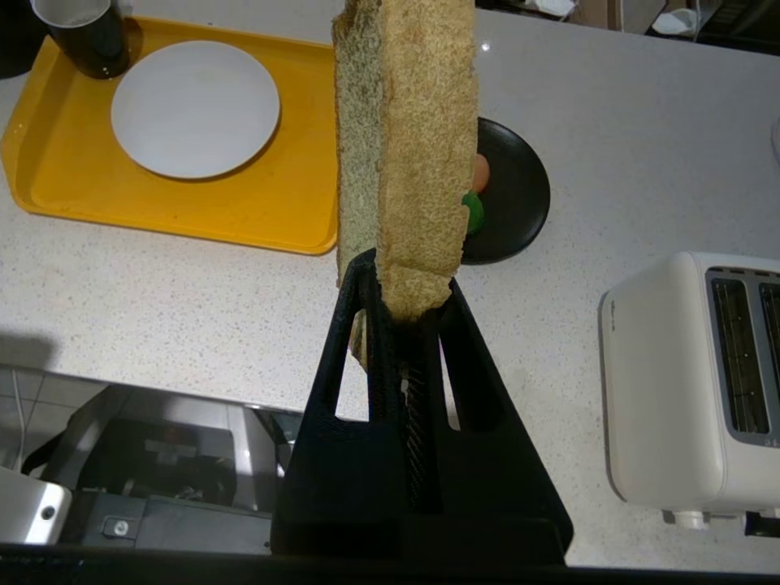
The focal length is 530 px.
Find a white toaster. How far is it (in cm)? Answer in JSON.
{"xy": [728, 425], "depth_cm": 40.8}
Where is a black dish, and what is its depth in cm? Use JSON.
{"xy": [515, 197], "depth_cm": 64.3}
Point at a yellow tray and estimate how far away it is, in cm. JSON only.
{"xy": [266, 205], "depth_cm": 62.7}
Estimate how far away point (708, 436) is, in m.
0.406
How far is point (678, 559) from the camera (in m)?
0.521
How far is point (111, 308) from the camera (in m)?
0.579
